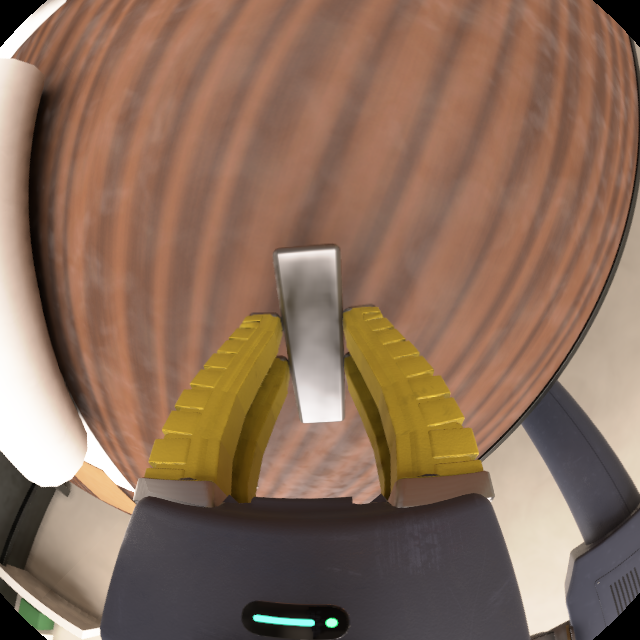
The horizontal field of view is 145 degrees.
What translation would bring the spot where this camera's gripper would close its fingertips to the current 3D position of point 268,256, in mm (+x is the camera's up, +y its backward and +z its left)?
(62, -32, 34)

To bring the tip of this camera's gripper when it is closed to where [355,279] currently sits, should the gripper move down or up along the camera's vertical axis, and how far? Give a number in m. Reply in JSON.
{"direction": "up", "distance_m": 0.046}

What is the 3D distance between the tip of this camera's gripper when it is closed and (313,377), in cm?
2.4

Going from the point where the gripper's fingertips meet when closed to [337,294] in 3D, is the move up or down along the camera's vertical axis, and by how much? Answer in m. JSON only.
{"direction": "up", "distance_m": 0.029}

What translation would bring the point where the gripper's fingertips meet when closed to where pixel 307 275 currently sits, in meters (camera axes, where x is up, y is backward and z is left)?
(0.038, 0.019, 0.003)

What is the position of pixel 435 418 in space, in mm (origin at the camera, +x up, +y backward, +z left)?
(-29, -66, -34)

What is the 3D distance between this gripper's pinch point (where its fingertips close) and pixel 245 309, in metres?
0.08

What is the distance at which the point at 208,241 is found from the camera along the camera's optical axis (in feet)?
0.56

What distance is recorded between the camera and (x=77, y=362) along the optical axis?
225 millimetres

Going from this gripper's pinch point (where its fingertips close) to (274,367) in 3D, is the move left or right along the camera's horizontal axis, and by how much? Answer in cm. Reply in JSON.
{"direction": "left", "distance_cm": 2.3}

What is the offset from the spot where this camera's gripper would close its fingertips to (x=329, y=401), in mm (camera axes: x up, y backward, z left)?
(-41, -22, -10)

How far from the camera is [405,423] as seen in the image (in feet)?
0.22

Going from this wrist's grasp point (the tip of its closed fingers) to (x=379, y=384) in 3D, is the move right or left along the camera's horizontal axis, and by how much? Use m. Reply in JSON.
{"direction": "right", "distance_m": 0.024}

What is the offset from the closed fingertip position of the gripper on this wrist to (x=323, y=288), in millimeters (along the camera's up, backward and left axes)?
(32, 16, -5)

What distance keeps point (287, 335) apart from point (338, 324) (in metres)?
0.03

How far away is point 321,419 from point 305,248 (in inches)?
4.82

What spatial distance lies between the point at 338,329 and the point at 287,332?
0.095 feet

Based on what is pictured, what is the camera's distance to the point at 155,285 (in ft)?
0.60

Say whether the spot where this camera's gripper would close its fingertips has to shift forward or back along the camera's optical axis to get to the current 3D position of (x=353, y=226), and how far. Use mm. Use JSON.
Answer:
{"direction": "forward", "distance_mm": 24}

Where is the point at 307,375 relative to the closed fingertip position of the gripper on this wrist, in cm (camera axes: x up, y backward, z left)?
(-2.0, -1.1, 0.5)
